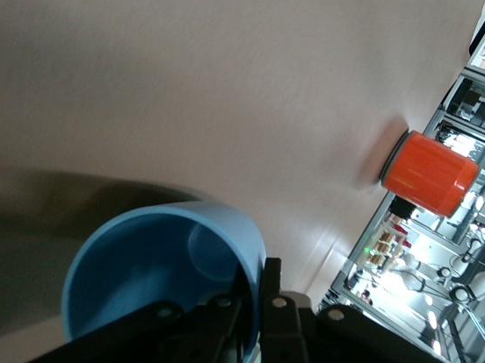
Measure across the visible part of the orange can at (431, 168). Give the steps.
Actual size ~ 17.2 cm
Edge pixels: (413, 203), (444, 145)
Size in the image = sqrt((444 - 413)**2 + (203 - 145)**2) = 66 px
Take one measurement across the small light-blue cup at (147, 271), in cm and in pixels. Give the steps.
Actual size ~ 7.1 cm
Edge pixels: (71, 265), (258, 281)
Size in the image = sqrt((258 - 71)**2 + (281 - 265)**2) = 188 px
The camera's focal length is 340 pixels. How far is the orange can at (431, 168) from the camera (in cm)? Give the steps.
Distance = focal length * actual size / size in the image = 340 * 17.2 / 66 = 88.6 cm
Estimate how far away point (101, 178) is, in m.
0.148
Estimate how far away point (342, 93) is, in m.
0.352
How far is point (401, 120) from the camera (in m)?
0.764
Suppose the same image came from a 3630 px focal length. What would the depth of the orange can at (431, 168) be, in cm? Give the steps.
Distance = focal length * actual size / size in the image = 3630 * 17.2 / 66 = 946.0 cm
